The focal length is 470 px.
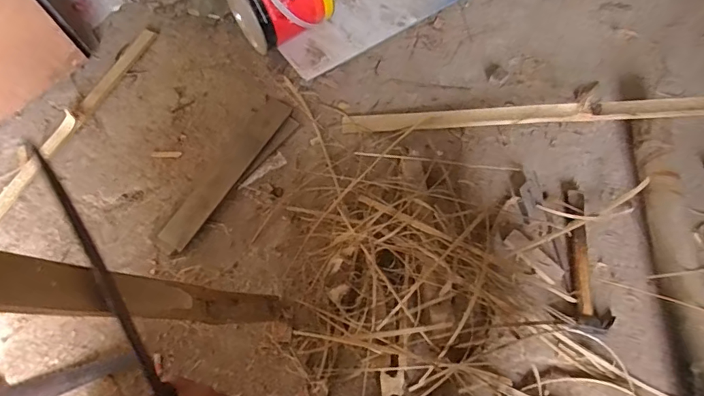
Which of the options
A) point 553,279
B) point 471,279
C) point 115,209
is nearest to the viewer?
point 471,279

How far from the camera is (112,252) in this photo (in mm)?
795

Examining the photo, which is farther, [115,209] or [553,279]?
[115,209]

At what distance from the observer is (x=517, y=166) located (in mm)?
839

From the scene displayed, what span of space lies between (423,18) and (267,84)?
359 millimetres

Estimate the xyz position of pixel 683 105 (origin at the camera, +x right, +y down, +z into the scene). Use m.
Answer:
(0.569, -0.159, 0.798)

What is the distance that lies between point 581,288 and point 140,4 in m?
1.038

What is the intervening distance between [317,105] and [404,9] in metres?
0.307

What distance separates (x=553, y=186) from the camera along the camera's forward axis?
822mm

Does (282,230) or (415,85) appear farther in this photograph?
(415,85)

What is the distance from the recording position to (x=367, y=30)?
97.5 centimetres

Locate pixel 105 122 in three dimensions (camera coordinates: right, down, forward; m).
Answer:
(-0.477, -0.147, 0.904)

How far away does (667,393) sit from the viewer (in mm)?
692

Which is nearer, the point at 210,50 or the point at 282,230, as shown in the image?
the point at 282,230

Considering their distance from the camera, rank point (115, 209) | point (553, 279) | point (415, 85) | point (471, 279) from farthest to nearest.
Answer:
1. point (415, 85)
2. point (115, 209)
3. point (553, 279)
4. point (471, 279)

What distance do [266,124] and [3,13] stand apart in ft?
1.638

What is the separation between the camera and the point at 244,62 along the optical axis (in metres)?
0.953

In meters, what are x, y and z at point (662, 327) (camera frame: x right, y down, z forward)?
(0.475, 0.198, 0.712)

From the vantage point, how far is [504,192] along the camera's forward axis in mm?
844

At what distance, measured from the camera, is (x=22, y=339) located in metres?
0.734

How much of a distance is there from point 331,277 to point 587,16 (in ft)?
2.537

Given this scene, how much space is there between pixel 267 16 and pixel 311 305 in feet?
1.687

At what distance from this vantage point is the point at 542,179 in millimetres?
830
